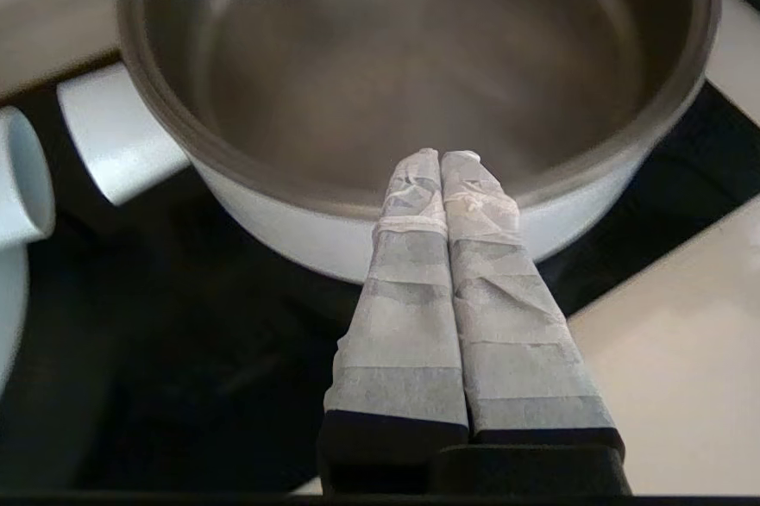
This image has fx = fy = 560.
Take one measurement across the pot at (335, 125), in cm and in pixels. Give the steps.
True size ≈ 29.9 cm
Edges: (86, 165), (704, 66)
Size in pixels = √((704 - 86)² + (165 - 66)²) = 626 px
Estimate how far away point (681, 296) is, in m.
0.336
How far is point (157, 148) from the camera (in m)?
0.279
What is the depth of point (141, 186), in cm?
28.4
